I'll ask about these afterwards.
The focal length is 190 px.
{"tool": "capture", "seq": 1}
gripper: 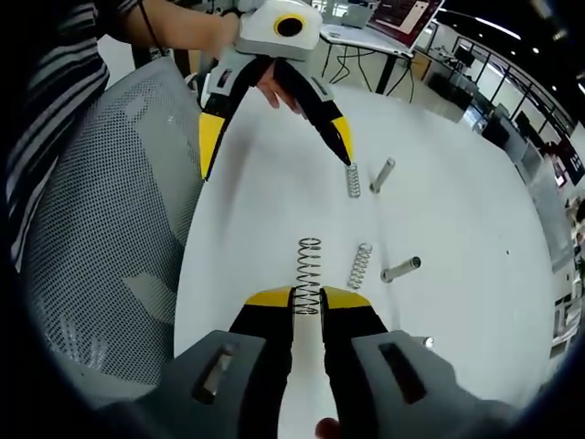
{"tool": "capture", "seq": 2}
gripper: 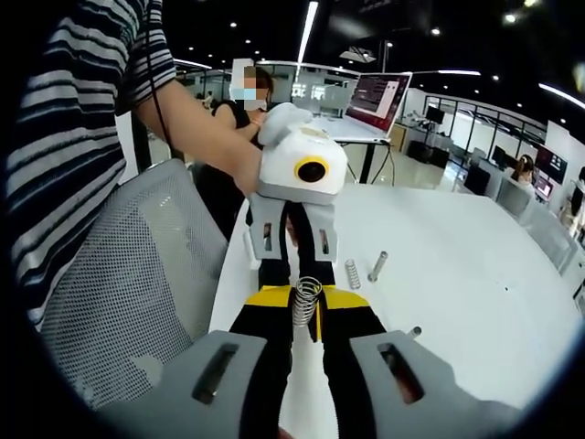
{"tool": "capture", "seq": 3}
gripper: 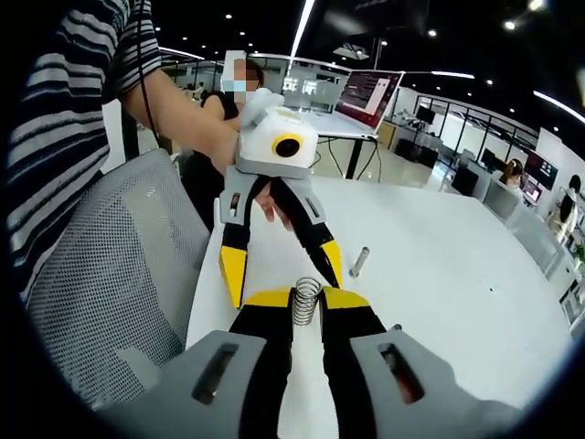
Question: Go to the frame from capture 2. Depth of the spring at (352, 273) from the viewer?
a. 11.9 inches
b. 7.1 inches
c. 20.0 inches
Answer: a. 11.9 inches

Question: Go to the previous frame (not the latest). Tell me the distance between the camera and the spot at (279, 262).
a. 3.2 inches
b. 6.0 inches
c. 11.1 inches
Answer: b. 6.0 inches

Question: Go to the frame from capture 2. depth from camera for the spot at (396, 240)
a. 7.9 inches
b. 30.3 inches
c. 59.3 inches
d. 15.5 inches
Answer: d. 15.5 inches

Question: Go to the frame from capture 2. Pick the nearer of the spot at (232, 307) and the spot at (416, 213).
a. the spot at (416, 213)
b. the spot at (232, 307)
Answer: b. the spot at (232, 307)

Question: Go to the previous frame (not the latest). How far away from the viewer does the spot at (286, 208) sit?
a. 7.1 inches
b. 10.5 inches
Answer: a. 7.1 inches

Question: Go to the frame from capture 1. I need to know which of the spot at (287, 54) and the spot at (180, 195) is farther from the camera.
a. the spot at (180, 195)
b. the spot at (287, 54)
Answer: a. the spot at (180, 195)

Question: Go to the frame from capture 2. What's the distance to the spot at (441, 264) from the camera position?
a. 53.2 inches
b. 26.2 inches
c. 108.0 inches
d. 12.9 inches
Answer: d. 12.9 inches

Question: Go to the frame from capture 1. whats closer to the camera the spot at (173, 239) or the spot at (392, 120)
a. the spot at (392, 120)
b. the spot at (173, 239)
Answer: b. the spot at (173, 239)

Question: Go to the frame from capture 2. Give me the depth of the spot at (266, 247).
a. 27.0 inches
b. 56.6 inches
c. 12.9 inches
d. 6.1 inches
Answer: d. 6.1 inches

